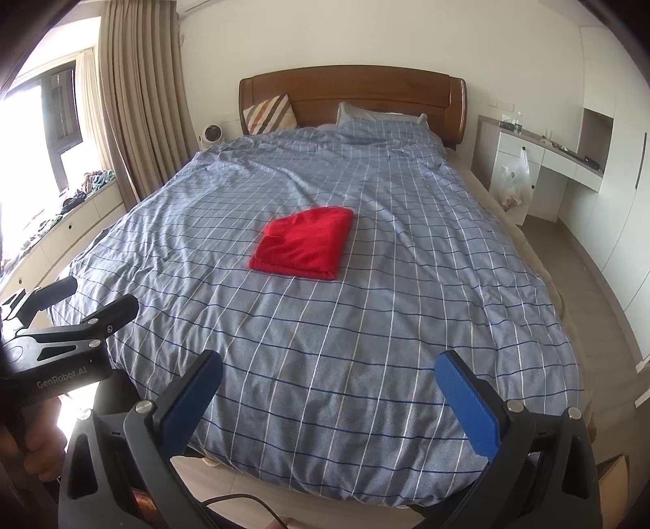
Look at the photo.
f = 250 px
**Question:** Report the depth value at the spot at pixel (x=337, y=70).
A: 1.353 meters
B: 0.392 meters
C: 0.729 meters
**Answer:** A

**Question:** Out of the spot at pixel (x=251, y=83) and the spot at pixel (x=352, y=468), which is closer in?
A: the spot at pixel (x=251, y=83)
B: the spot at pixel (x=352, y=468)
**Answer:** B

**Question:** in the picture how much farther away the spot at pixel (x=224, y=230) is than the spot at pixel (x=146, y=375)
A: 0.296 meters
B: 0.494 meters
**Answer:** A

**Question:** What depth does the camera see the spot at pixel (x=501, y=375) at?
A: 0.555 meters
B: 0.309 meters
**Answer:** B

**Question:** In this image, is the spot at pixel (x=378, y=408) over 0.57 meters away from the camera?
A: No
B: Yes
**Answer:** A

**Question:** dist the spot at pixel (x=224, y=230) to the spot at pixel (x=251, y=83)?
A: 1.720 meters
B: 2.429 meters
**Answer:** A

